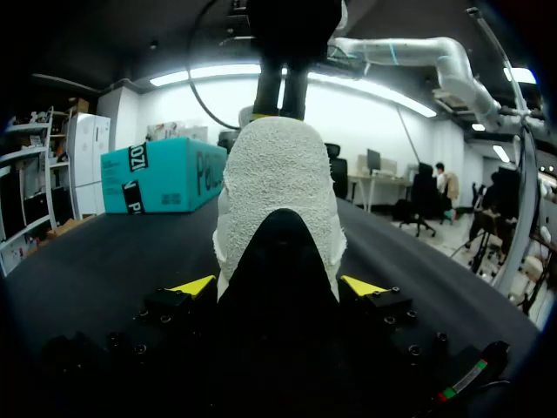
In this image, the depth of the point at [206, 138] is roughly 250 cm.
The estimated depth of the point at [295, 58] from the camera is 12 cm.
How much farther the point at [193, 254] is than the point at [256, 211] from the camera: 10 cm.
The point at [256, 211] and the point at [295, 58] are 14 cm apart.
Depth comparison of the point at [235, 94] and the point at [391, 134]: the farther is the point at [391, 134].
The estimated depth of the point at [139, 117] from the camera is 249 cm.
